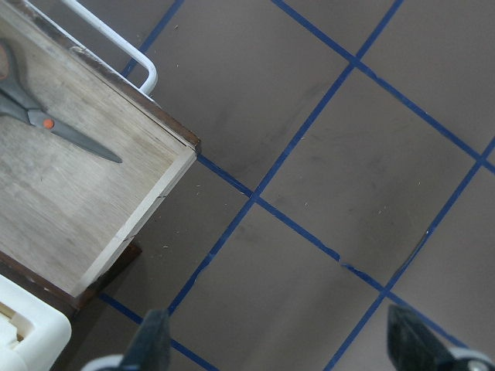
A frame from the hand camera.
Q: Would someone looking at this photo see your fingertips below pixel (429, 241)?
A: yes
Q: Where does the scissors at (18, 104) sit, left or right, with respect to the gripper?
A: left
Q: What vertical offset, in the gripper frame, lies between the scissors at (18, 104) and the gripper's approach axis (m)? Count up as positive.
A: 0.119
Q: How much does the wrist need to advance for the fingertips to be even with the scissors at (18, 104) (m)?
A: 0.215
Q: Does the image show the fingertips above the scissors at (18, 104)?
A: no
